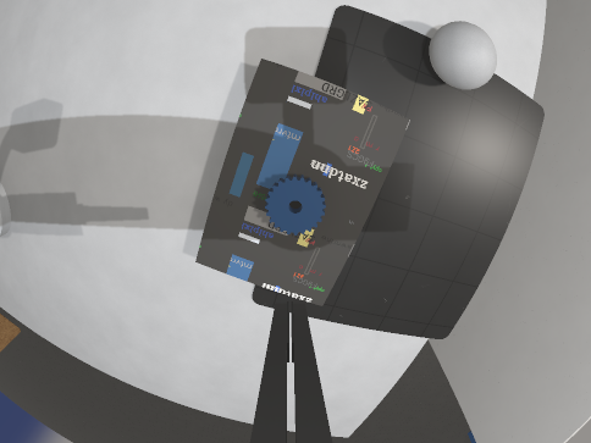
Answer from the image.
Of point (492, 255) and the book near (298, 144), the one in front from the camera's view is the book near (298, 144).
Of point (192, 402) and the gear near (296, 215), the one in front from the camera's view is the gear near (296, 215).
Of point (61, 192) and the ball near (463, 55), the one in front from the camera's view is the ball near (463, 55).
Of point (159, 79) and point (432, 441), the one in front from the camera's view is point (159, 79).
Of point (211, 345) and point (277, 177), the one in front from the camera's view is point (277, 177).
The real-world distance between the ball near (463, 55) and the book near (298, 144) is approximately 5.6 in.
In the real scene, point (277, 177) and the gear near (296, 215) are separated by 1.3 in, point to point.
